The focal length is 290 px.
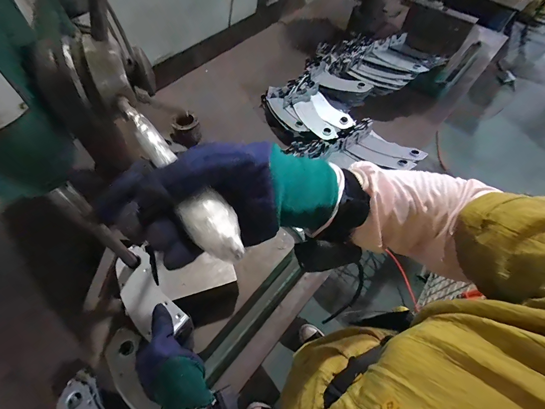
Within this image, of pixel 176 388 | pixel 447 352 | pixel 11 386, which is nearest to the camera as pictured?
pixel 447 352

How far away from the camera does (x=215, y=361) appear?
20.18 inches

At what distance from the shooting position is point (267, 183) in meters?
0.220

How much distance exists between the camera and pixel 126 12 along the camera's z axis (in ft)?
3.374

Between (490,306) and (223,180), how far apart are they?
0.239 m

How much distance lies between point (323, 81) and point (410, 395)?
854mm

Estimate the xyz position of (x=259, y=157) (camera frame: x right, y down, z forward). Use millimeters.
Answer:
(-10, -36, 218)

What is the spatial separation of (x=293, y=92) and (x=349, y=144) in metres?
0.241

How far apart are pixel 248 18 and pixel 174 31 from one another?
597 millimetres

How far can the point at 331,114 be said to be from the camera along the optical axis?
853 millimetres

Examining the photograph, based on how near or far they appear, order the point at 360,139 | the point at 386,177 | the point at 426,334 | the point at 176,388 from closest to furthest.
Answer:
the point at 426,334, the point at 386,177, the point at 176,388, the point at 360,139

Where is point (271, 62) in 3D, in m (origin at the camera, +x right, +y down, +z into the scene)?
(-0.003, -0.507, 1.027)

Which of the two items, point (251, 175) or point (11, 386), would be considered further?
point (11, 386)

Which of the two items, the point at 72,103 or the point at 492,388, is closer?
the point at 492,388

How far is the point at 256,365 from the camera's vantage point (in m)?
0.586

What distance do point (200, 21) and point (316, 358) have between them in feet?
5.263

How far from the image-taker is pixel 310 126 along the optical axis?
2.760 ft

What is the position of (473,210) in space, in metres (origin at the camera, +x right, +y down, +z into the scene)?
(0.200, 0.006, 0.287)

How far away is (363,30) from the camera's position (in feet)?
3.242

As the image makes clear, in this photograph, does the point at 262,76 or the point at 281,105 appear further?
the point at 262,76

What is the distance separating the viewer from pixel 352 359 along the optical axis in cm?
35.2

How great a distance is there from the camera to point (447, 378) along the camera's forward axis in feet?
0.672

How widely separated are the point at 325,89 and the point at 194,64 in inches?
30.26
